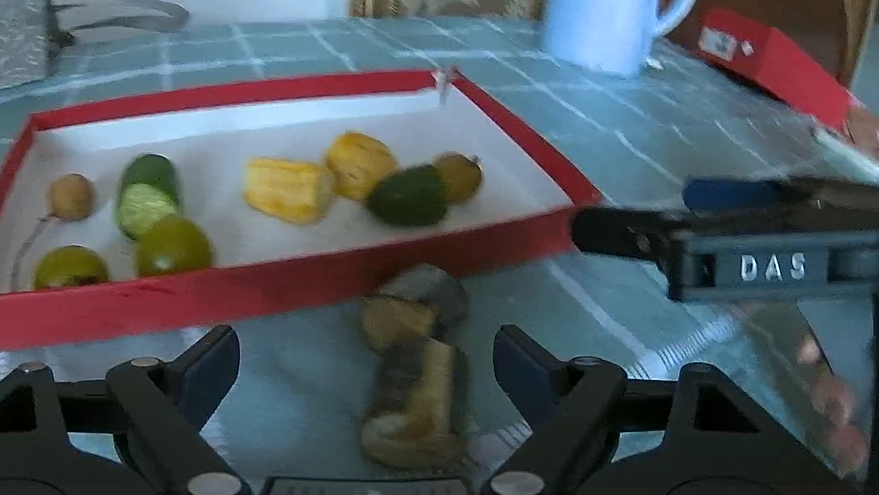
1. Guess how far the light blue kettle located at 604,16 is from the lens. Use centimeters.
Depth: 56.3 cm.
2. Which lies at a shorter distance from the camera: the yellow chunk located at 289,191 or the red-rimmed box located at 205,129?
The yellow chunk sits closer.
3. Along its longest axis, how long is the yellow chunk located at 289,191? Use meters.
0.049 m, roughly.
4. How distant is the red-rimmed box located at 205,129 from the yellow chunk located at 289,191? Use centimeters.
Roughly 11.9 cm.
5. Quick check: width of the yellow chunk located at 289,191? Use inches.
I'd estimate 1.2 in.
